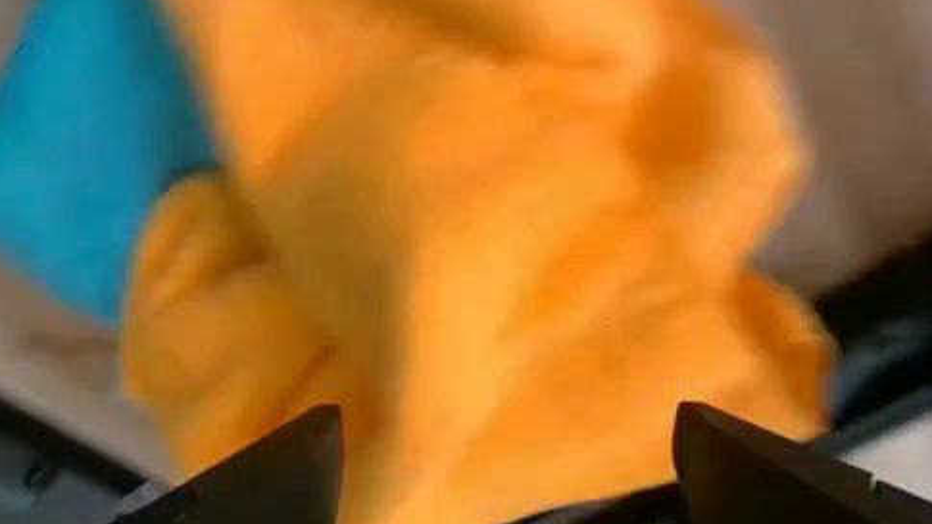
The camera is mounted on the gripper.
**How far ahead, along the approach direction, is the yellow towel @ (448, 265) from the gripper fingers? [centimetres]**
4.4 centimetres

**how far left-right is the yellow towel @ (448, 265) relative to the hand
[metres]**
left 0.012 metres

